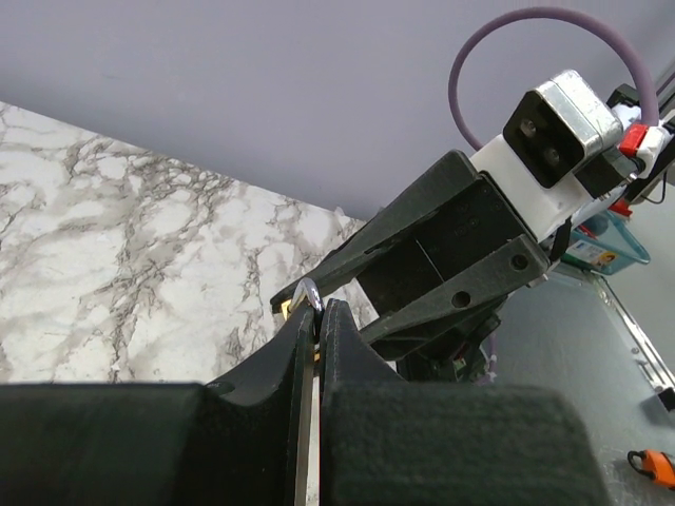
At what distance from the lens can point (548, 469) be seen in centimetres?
3.0

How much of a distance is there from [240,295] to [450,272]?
1.117 feet

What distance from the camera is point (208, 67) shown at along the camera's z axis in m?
0.62

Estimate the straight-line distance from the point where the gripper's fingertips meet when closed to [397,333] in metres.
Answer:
0.07

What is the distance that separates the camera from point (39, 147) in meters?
0.56

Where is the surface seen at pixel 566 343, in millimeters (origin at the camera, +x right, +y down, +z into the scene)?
(391, 147, 712)

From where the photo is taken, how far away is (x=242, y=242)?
0.58 metres

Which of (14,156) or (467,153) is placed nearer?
(14,156)

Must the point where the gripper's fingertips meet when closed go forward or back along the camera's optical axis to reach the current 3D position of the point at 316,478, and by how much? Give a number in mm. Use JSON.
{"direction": "back", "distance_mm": 84}

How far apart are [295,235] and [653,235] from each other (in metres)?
1.40

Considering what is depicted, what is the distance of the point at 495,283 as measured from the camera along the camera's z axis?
198mm

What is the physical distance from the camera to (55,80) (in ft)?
2.05

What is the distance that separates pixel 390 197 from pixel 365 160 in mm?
91

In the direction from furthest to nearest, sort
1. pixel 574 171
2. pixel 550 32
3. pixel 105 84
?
pixel 105 84, pixel 550 32, pixel 574 171

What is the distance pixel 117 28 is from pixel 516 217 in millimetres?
630

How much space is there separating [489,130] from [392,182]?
0.601 feet

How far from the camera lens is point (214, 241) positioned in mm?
564

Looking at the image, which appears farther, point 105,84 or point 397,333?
point 105,84

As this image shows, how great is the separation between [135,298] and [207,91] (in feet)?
1.17

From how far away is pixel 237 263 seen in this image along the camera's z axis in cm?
55.2

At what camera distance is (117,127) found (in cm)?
66.4

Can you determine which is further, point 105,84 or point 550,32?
point 105,84

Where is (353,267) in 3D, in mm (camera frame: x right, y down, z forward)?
(6, 4, 211)

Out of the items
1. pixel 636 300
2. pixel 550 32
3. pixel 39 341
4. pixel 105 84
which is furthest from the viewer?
pixel 636 300

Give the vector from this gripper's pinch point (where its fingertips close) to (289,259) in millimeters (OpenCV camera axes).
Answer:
(-67, -17, 447)

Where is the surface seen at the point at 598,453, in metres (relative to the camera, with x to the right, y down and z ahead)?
(0.349, 0.265, 0.554)

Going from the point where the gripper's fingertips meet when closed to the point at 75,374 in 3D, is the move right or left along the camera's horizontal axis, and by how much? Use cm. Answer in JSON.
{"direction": "left", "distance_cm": 23.6}
